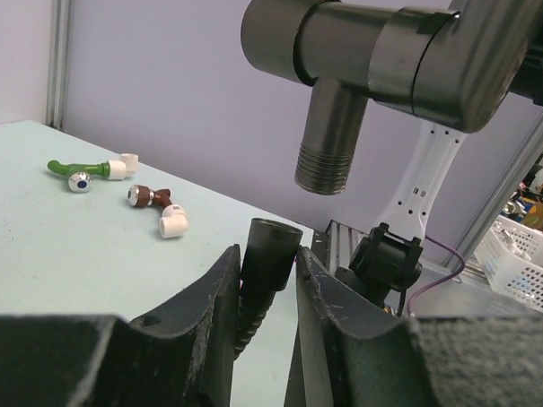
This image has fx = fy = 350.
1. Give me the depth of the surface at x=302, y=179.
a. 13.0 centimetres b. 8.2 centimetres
a
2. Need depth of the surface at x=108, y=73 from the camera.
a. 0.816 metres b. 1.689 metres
a
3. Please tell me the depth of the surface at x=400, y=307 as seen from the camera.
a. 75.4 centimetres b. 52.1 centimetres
b
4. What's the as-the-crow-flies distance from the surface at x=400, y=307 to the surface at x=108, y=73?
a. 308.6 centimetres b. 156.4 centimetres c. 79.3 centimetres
c
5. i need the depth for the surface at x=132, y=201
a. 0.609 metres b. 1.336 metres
a
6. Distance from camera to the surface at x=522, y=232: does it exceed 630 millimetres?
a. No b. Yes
b
